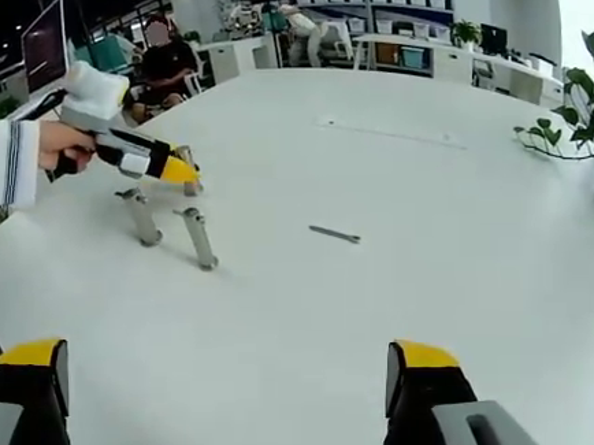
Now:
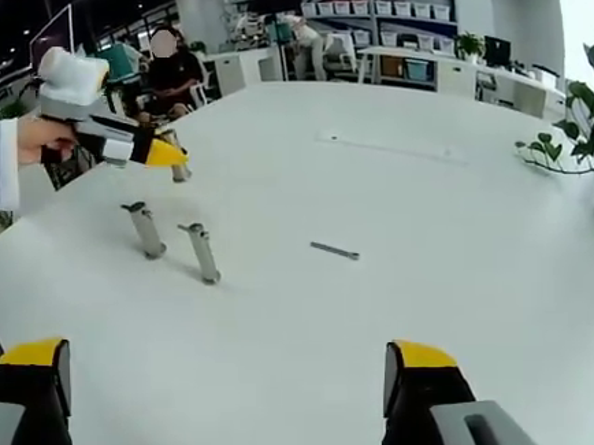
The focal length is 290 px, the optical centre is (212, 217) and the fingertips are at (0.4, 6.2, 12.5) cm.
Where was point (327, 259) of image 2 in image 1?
[326, 243]
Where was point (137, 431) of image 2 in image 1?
[136, 424]
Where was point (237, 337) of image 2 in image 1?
[236, 325]
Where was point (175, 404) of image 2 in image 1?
[174, 395]
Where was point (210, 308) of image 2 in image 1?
[208, 297]
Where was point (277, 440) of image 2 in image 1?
[277, 432]
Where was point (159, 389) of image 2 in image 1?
[157, 380]
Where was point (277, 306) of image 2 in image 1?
[275, 292]
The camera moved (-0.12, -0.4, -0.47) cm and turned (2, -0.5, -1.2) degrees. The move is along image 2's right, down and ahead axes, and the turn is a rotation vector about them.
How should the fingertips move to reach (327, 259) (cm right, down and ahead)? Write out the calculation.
Same point in image 1: (326, 243)
Lens distortion: small
Corrected for the turn = (326, 243) rotated by (-2, 0.5, 1.2) degrees = (329, 256)
Parallax in y = 256 − 259 = -3 px, too small to triangulate
Depth by eye ≈ 26.6 cm
Right of the camera ≈ 11.2 cm
Down from the camera ≈ 4.1 cm
Offset = (right, down, depth) − fingertips = (11.2, 4.1, 26.6) − (0.4, 6.2, 12.5) = (10.8, -2.1, 14.1) cm
Is that point where the fingertips would close? no
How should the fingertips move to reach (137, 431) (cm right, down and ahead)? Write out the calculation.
Same point in image 1: (136, 424)
Lens distortion: too large to triangulate
Depth by eye ≈ 16.2 cm
Right of the camera ≈ -5.4 cm
Down from the camera ≈ 15.5 cm
Offset = (right, down, depth) − fingertips = (-5.4, 15.5, 16.2) − (0.4, 6.2, 12.5) = (-5.8, 9.3, 3.7) cm
Is that point where the fingertips would close? no
